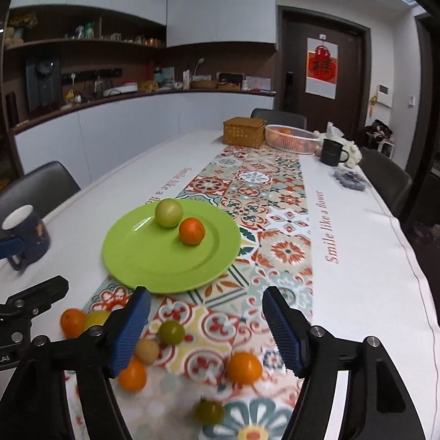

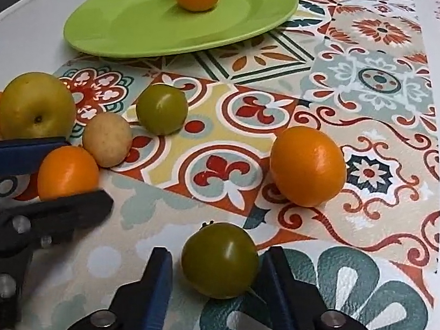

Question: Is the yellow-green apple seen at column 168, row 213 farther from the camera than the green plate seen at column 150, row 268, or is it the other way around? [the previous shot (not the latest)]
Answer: The yellow-green apple

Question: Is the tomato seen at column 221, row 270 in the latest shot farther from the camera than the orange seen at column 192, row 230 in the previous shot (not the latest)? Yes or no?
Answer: No

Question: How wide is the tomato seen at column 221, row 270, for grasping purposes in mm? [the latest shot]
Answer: 28 mm

